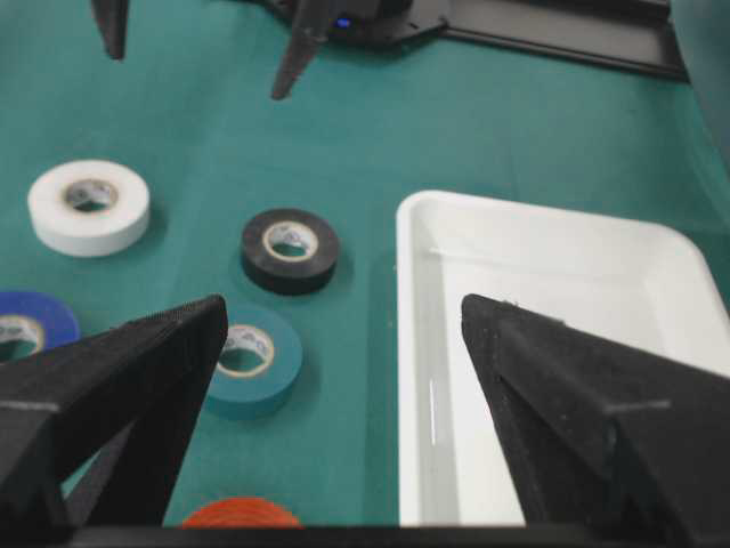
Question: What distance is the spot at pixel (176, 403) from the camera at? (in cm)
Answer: Its depth is about 13.1 cm.

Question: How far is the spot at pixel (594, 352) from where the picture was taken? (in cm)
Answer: 10.9 cm.

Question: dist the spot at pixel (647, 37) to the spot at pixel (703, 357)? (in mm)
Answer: Roughly 499 mm.

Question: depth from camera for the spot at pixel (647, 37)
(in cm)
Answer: It's roughly 84.2 cm from the lens.

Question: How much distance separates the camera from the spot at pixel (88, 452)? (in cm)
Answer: Depth: 9.2 cm.

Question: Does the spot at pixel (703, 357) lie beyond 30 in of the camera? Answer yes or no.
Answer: no

